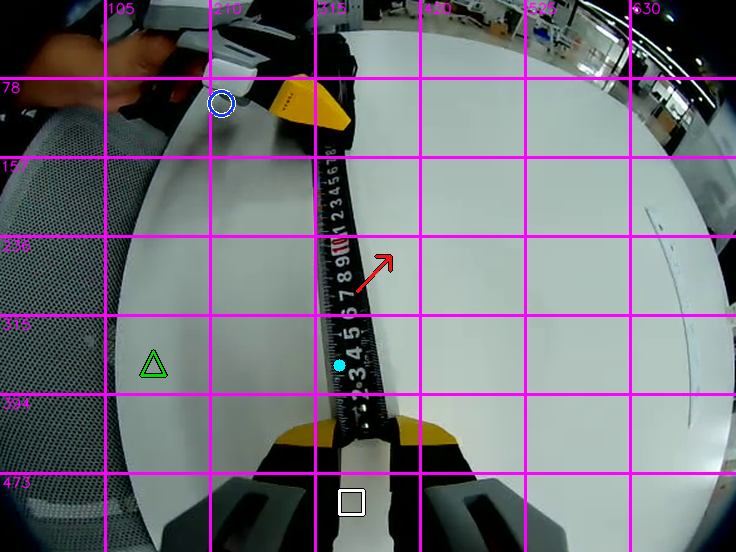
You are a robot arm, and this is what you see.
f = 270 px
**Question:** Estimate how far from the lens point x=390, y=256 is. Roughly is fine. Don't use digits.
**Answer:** One hundred fifty-three millimetres

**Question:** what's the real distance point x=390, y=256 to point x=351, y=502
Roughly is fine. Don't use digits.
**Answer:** One hundred forty-four millimetres

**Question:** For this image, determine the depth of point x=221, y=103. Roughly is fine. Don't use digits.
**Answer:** Two hundred twenty-seven millimetres

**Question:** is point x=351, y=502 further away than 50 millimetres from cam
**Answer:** Yes

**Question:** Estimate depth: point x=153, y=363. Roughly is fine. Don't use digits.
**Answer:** One hundred thirty-one millimetres

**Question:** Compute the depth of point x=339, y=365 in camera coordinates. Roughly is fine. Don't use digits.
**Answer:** One hundred thirteen millimetres

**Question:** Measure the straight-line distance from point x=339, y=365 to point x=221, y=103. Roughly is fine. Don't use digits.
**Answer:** Three hundred eleven millimetres

